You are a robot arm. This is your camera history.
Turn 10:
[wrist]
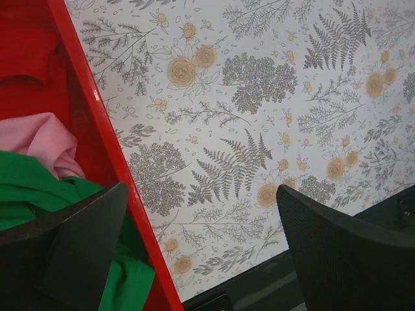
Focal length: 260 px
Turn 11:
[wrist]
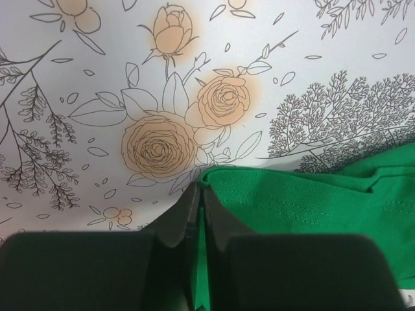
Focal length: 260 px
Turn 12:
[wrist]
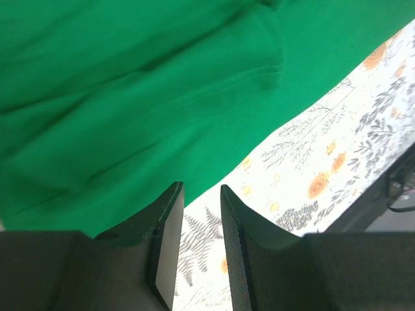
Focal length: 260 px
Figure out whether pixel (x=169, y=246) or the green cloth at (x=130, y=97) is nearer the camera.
pixel (x=169, y=246)
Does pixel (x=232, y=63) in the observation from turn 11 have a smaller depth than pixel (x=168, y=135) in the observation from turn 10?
yes
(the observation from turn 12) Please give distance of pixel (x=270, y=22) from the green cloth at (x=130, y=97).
10.9 cm
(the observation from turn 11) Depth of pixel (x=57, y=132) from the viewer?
11.8 cm
